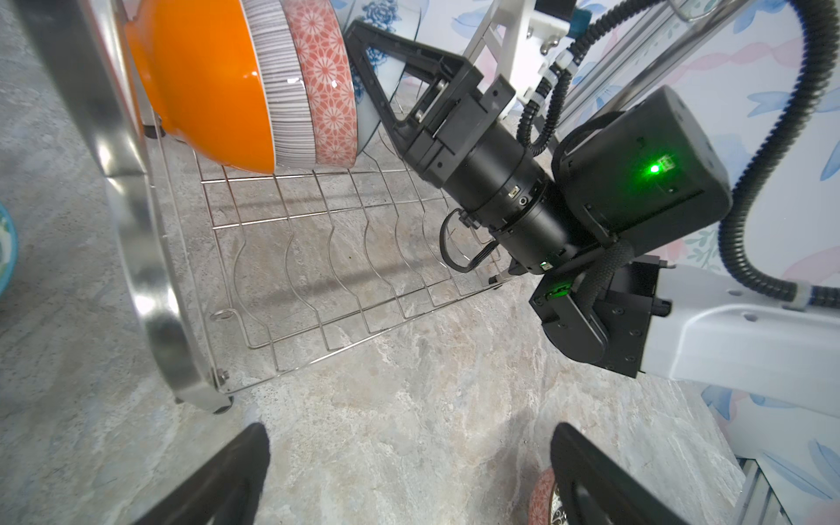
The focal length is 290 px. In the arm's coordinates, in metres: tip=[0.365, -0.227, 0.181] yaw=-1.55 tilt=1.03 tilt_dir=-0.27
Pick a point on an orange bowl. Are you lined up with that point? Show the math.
Orange bowl: pixel (190, 46)
Spot straight below the gripper: (315, 441)
Gap right in the picture ≈ -0.113 m
Gap up in the picture ≈ 0.165 m
Picture right, in the arm's axes = (cos(yaw), sin(yaw)) = (cos(-1.55), sin(-1.55)) = (0.021, -1.000)
Picture up, in the arm's axes = (-sin(yaw), cos(yaw)) = (1.000, 0.021)
Move = gap right × picture right + gap up × picture up = -0.113 × (0.021, -1.000) + 0.165 × (1.000, 0.021) = (0.163, 0.116) m
Target = tip + move = (0.365, -0.227) + (0.163, 0.116) = (0.528, -0.111) m
Distance to move = √(0.163² + 0.116²) = 0.200 m
Lined up (within 0.02 m)? 0.200 ≥ 0.02, so no
